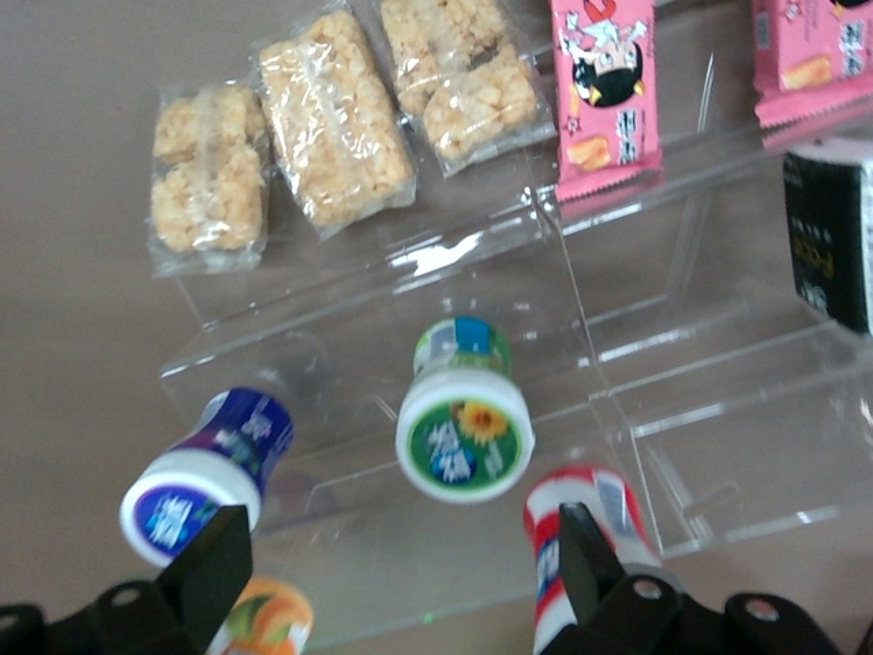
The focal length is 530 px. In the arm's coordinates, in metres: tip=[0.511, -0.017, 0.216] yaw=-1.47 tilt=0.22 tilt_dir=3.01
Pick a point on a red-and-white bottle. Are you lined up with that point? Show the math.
Red-and-white bottle: at (547, 531)
Where the gripper would land: (424, 418)
Error right in the picture: about 0.049 m
Error up in the picture: about -0.046 m
Picture right, in the arm's axes = (cos(yaw), sin(yaw)) = (cos(-1.47), sin(-1.47)) = (0.101, -0.995)
Picture up, in the arm's axes = (-sin(yaw), cos(yaw)) = (0.995, 0.101)
Move = error right * picture right + error up * picture up = 0.049 * (0.101, -0.995) + (-0.046) * (0.995, 0.101) = (-0.041, -0.053) m
New position = tip + move = (0.511, -0.017) + (-0.041, -0.053) = (0.470, -0.070) m
Length of the move = sqrt((-0.041)^2 + (-0.053)^2) = 0.067 m
Lined up (within 0.02 m)? 0.067 >= 0.02, so no
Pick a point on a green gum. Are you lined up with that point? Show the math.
Green gum: at (464, 434)
Where the gripper would land: (424, 418)
Error right in the picture: about 0.015 m
Error up in the picture: about -0.007 m
Picture right, in the arm's axes = (cos(yaw), sin(yaw)) = (cos(-1.47), sin(-1.47)) = (0.101, -0.995)
Picture up, in the arm's axes = (-sin(yaw), cos(yaw)) = (0.995, 0.101)
Move = error right * picture right + error up * picture up = 0.015 * (0.101, -0.995) + (-0.007) * (0.995, 0.101) = (-0.005, -0.016) m
New position = tip + move = (0.511, -0.017) + (-0.005, -0.016) = (0.506, -0.033) m
Length of the move = sqrt((-0.005)^2 + (-0.016)^2) = 0.017 m
Lined up (within 0.02 m)? 0.017 < 0.02, so yes
